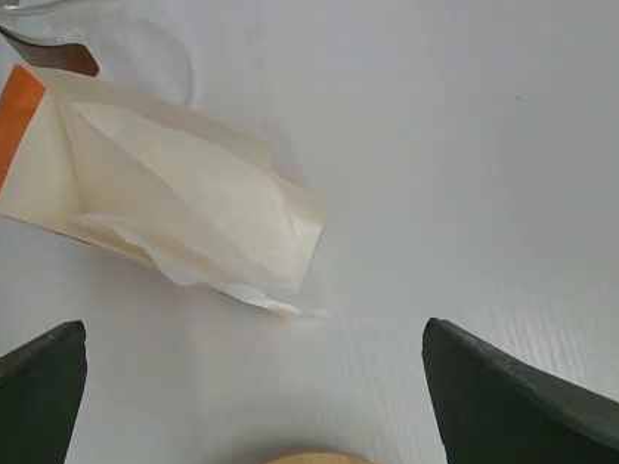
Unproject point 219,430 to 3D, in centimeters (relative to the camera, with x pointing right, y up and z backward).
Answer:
(-4.8, -10.6, -29.8)

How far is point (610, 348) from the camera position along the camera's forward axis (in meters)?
0.320

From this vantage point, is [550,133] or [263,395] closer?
[263,395]

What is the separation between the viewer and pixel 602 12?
1.186ft

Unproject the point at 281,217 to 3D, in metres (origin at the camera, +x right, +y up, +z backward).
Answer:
(-0.015, 0.007, -0.291)

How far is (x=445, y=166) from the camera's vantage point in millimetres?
337

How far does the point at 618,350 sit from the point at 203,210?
0.237 metres

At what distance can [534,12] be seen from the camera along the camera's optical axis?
14.14 inches

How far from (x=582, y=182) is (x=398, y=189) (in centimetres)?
10.4

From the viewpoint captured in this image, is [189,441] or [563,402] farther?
[189,441]

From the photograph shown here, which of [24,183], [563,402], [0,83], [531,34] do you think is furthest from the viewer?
[531,34]

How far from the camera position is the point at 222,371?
12.02 inches

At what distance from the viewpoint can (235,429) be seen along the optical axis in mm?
299

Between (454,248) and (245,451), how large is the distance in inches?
6.21

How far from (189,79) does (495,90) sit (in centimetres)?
17.8

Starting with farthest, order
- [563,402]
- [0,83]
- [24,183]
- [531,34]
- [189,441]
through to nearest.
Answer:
[531,34] → [0,83] → [189,441] → [24,183] → [563,402]

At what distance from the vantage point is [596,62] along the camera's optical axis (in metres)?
0.355

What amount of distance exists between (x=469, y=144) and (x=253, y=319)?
15.8cm

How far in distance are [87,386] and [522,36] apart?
31.9 cm

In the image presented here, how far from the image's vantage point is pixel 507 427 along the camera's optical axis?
10.1cm

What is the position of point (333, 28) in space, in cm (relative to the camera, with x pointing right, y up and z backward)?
(1.3, 12.0, -35.1)

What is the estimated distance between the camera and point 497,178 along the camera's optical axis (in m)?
0.337

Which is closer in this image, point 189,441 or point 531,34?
point 189,441
